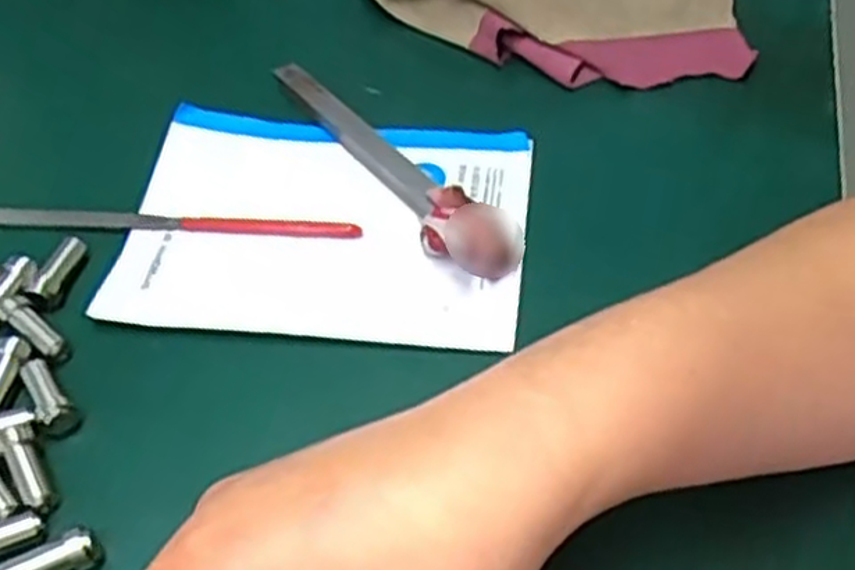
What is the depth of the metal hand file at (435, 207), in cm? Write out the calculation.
Edges: (274, 74), (523, 254)
Actual span ≈ 11.4 cm
Span in the image = sqrt((523 - 274)^2 + (254 - 74)^2) = 307 px
Focal length ≈ 990 px
Distance from the camera = focal length * actual span / span in the image = 990 * 11.4 / 307 = 36.8 cm
